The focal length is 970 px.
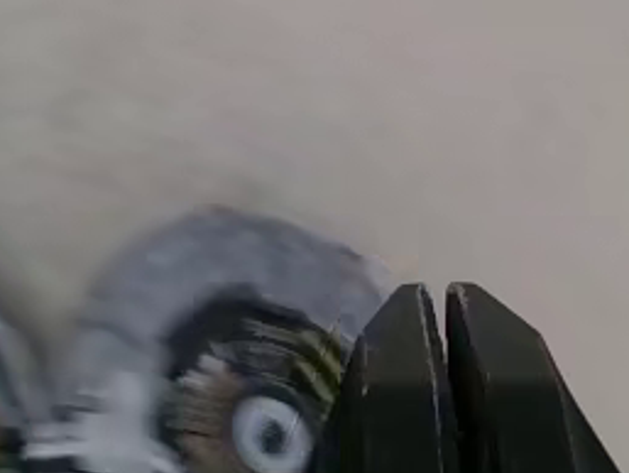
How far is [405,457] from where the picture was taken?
0.073 meters

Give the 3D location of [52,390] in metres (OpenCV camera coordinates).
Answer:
(-0.044, 0.026, 0.167)

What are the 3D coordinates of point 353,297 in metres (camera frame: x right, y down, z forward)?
(0.008, 0.012, 0.199)

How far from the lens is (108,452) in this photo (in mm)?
154

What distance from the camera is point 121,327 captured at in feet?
0.548

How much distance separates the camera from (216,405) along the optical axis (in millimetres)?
166

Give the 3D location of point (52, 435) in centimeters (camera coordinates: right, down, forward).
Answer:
(-4.1, 3.1, 15.6)

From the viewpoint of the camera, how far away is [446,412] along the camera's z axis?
0.078 metres

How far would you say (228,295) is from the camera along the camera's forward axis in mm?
181

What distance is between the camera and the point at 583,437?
0.075 m

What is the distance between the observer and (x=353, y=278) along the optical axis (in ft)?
0.671

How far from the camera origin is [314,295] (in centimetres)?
19.3
